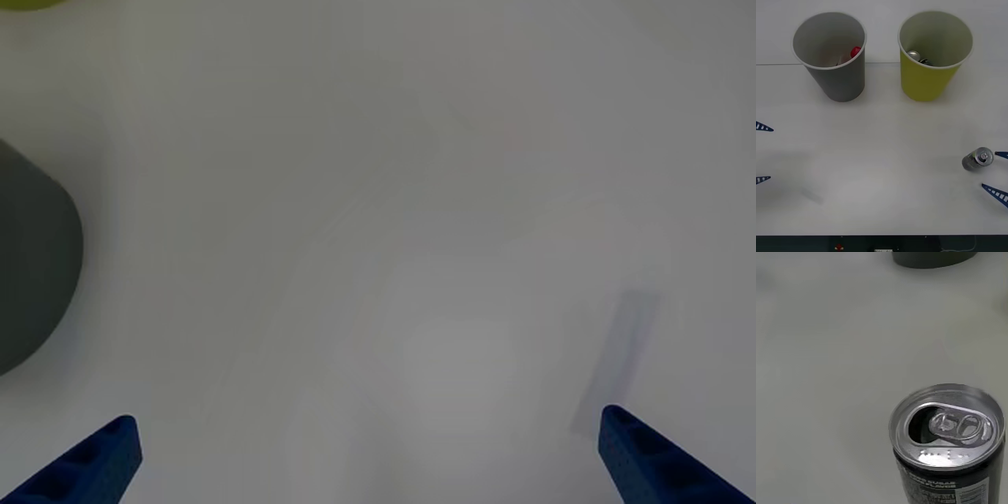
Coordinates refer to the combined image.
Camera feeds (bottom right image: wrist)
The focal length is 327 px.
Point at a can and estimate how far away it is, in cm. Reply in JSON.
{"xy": [948, 471], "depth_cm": 13.0}
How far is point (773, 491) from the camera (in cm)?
25.3
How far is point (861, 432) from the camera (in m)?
0.29
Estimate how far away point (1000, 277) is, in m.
0.47
